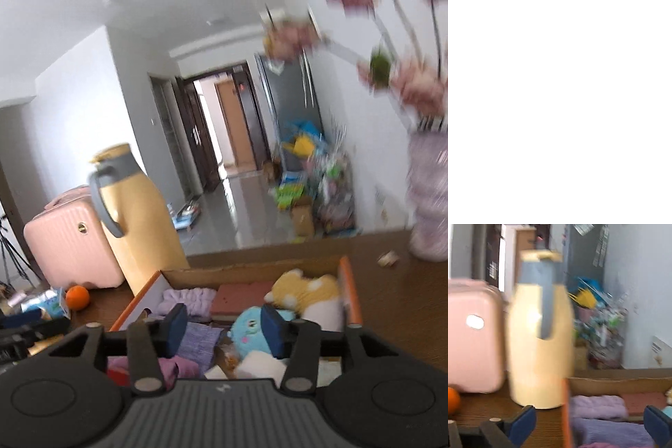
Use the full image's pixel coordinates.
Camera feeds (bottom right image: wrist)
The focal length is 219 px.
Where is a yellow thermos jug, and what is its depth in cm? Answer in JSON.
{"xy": [539, 346], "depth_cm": 38.8}
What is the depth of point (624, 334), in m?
2.204
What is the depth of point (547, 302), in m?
0.330
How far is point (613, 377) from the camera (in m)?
0.592
